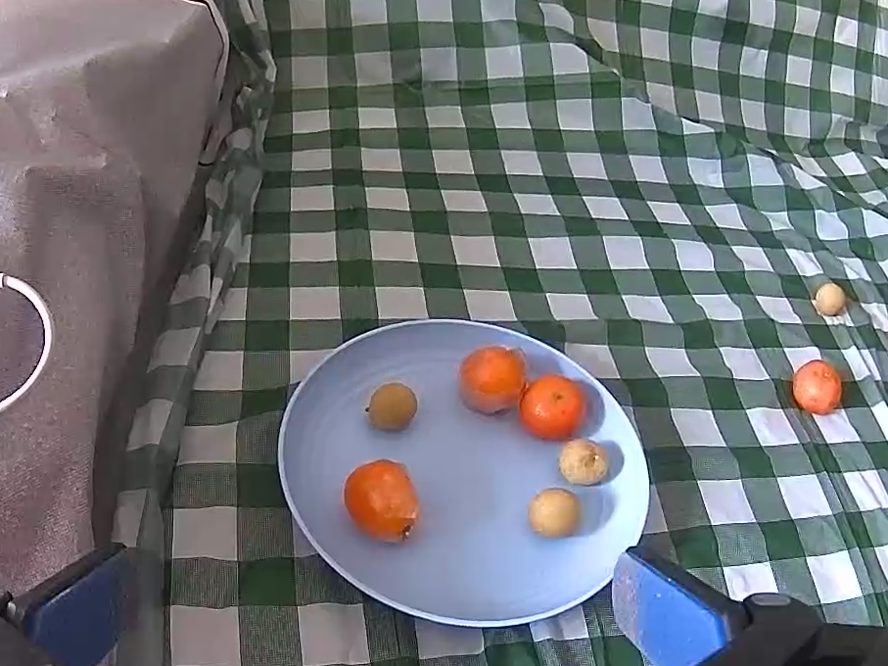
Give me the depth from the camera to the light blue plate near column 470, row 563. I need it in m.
0.35
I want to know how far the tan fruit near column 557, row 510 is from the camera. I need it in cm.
35
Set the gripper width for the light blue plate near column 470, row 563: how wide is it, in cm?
19
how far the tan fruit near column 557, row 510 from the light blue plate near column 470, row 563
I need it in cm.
5
